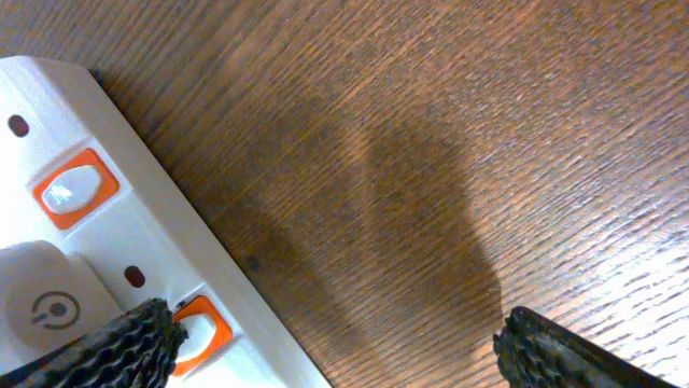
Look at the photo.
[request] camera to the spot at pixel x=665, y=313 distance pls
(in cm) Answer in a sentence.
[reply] The spot at pixel x=665, y=313 sits about 9.3 centimeters away.
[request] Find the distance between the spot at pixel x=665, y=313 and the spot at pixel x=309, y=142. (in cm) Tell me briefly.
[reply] 10.9 centimeters or so.
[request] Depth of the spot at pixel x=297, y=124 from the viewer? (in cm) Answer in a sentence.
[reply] The camera is 10.8 centimeters from the spot at pixel x=297, y=124.
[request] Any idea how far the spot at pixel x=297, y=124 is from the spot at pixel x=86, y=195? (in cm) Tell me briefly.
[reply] Estimated: 6.4 centimeters.
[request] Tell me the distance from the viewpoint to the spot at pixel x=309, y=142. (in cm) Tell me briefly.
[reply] Around 10.8 centimeters.
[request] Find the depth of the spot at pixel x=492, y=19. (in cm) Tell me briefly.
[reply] 9.1 centimeters, roughly.
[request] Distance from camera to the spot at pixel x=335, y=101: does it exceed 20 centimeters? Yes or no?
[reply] No
